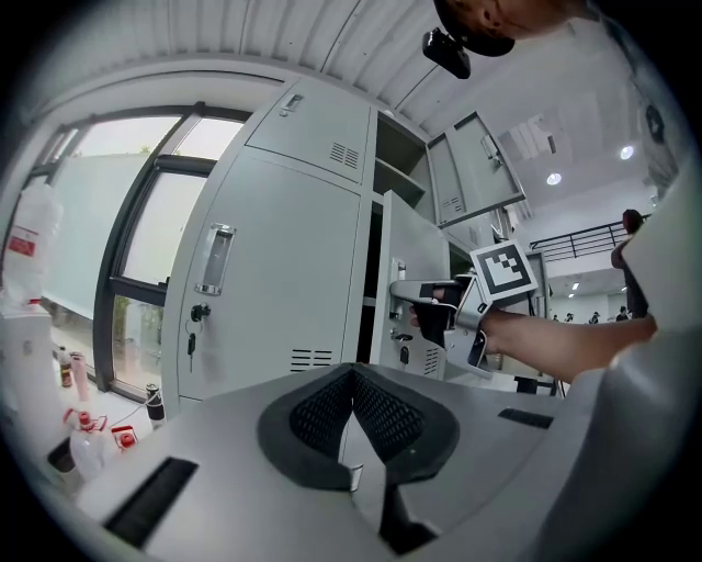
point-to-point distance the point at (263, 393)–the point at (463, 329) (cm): 20.9
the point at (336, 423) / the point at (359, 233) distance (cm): 30.5
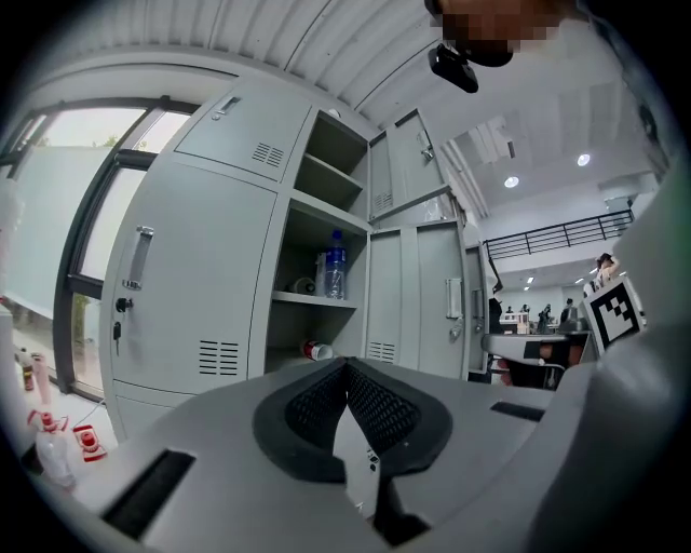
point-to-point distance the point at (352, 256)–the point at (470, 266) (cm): 41.5
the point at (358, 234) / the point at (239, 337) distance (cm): 42.0
